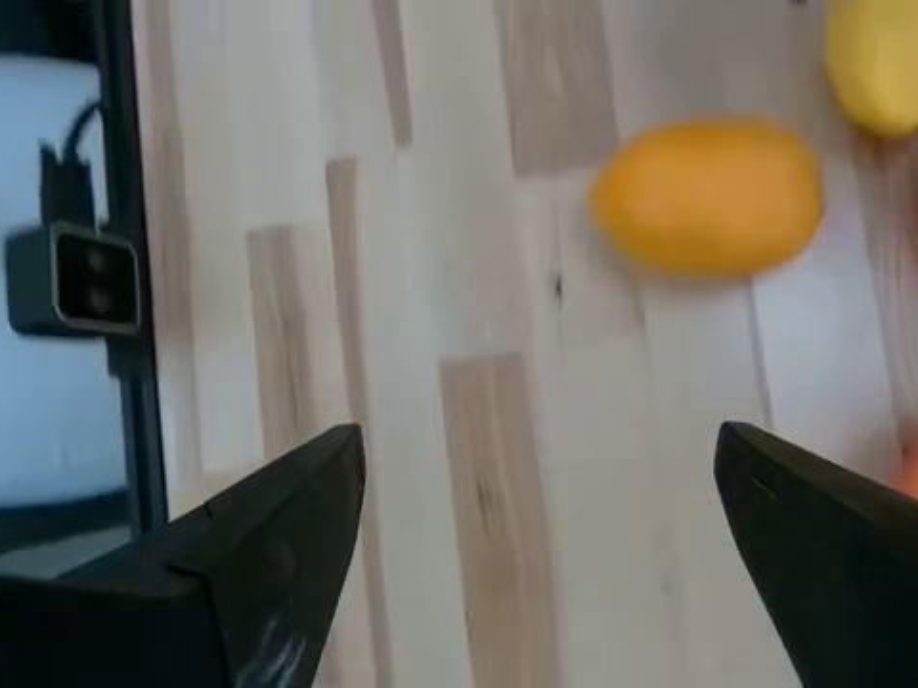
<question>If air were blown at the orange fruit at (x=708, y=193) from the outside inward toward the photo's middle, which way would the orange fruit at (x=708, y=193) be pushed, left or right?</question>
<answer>left</answer>
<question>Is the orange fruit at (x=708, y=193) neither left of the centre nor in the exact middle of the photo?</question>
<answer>yes</answer>
